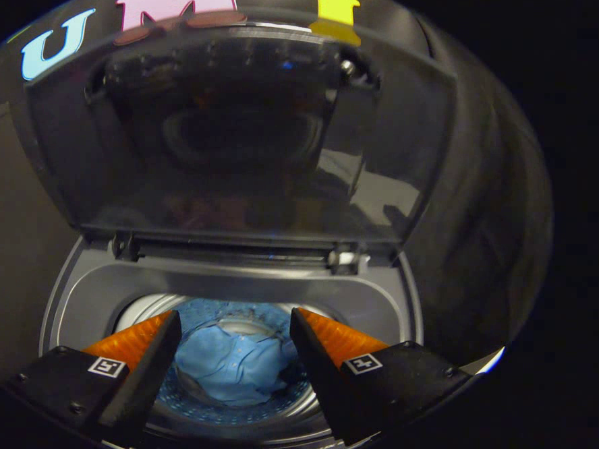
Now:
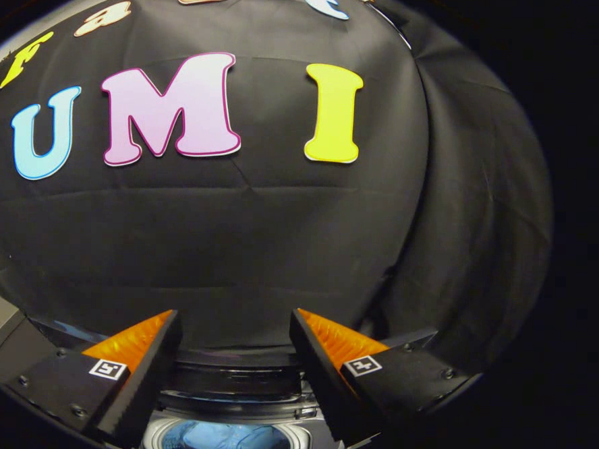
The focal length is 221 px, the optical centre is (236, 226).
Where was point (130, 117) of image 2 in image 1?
[143, 12]
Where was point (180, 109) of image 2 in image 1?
[190, 1]
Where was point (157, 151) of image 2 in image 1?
[167, 27]
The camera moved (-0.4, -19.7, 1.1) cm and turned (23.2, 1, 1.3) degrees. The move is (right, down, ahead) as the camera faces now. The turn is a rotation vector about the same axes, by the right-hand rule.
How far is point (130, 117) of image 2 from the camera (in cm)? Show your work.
In image 1: (143, 12)
Lens distortion: too large to triangulate
Depth by eye ≈ 43.5 cm
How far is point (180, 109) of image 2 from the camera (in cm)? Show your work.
In image 1: (190, 1)
Lens distortion: too large to triangulate
Depth by eye ≈ 43.1 cm
